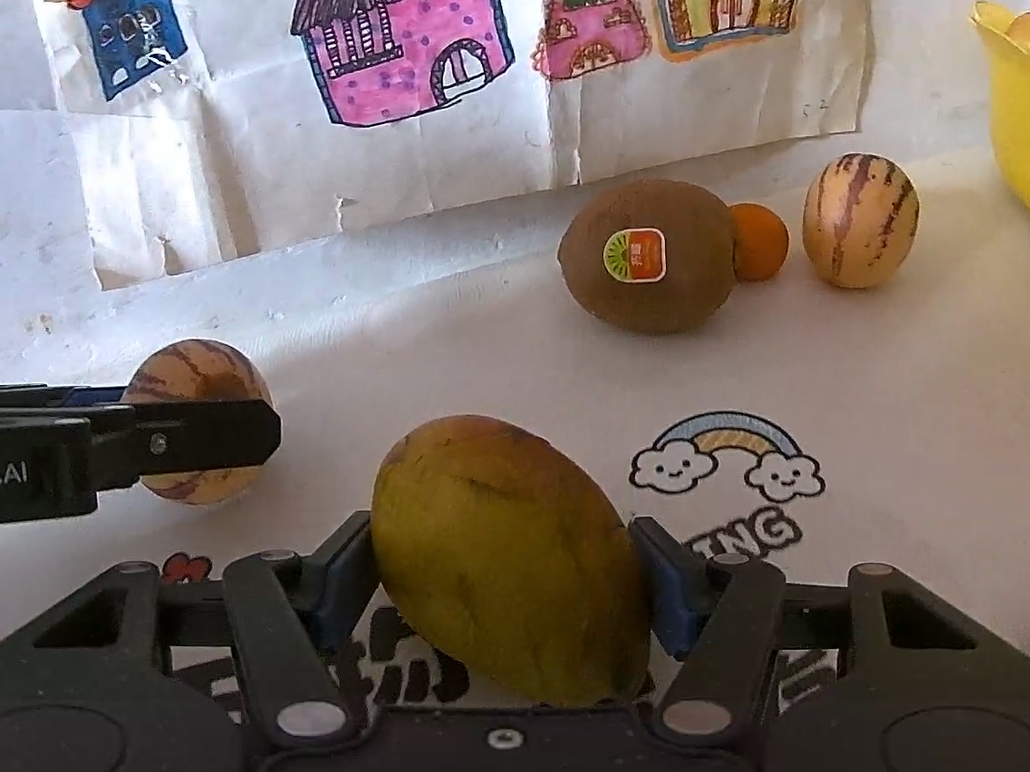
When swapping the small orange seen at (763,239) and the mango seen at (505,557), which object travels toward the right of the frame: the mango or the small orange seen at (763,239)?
The mango
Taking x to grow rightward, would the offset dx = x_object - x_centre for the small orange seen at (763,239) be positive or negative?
Positive
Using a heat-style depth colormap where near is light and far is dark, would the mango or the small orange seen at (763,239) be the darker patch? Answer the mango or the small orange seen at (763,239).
The small orange
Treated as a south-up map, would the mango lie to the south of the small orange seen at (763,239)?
No
